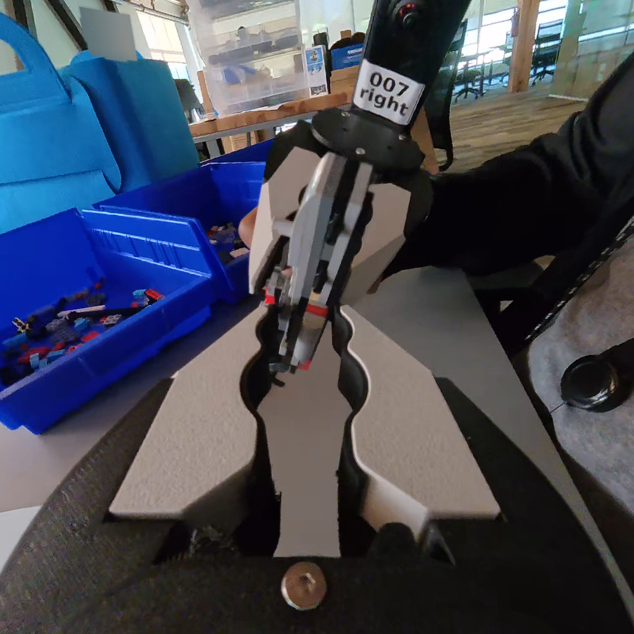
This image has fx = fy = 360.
What distance separates the point at 340,285 from the camera?
Answer: 13.2 centimetres
From the camera's viewpoint, is the point at 380,208 closer in than the point at 400,475? Write 1 for yes and 0 for no.
Answer: 0
From this vantage point, how far off is the point at 259,398?
Answer: 10.6 centimetres
What is the depth value of the point at 587,162?
Answer: 33.0 centimetres
I'd like the distance from the camera to the point at 16,2.
Answer: 470.2 centimetres
Tell me how far it is between the point at 411,187 and the point at 400,475.
Answer: 18.6 centimetres
How far back from the lens is the point at 411,187?
Answer: 21.6 centimetres
Measure how far the point at 16,2 and the point at 340,285 are from each other.
Answer: 715.8 centimetres
